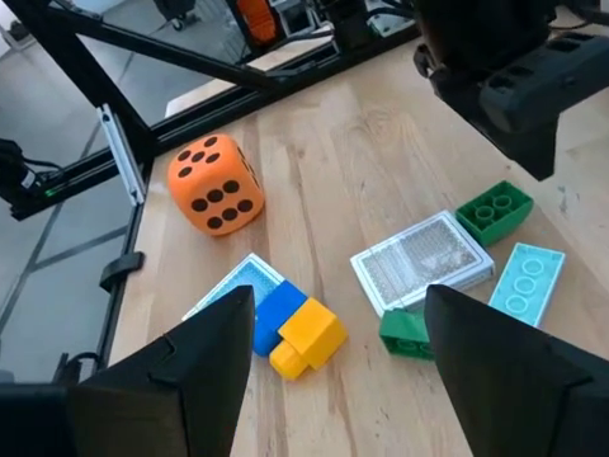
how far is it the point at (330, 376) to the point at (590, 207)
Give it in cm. The estimated distance from the point at (590, 207) to the point at (330, 376) is 23.5 cm.
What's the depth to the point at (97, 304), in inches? Looking through the camera, the point at (97, 304) is about 71.2 in away.
